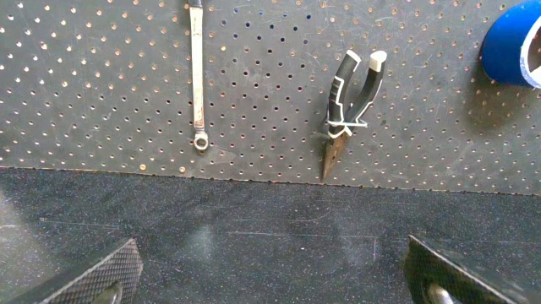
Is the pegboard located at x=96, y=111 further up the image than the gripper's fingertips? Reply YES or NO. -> YES
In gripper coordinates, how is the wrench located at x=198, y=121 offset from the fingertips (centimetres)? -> 9.8 cm left, 4.2 cm down and 24.3 cm forward
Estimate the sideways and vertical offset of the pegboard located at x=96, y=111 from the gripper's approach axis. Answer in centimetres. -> 22.3 cm left and 3.0 cm down
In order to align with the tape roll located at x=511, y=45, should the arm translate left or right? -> Right
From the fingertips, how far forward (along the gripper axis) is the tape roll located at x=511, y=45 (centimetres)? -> 24.5 cm
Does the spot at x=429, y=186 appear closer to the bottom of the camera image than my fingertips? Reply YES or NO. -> NO
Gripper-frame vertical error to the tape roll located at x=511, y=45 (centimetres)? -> 4.8 cm up
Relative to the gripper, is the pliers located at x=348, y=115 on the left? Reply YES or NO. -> NO
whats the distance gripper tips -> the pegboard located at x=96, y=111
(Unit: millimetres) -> 329 mm
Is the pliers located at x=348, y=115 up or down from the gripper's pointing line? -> Down
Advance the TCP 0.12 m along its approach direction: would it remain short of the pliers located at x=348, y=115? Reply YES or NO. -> YES
